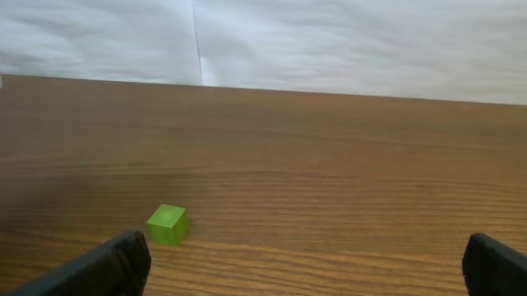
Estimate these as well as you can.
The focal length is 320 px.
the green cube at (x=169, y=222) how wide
3.8 centimetres

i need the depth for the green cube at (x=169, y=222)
29.9 centimetres

